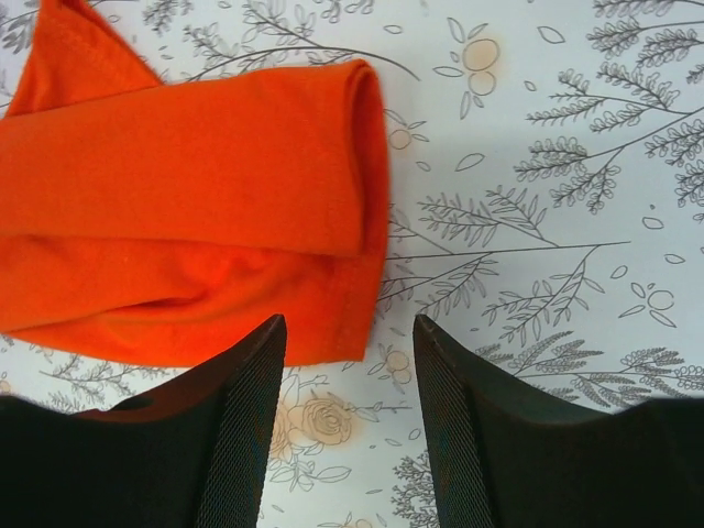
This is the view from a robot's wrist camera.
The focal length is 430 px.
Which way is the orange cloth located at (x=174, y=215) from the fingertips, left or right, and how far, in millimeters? left by 79
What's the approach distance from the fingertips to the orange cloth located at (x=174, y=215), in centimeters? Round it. 6
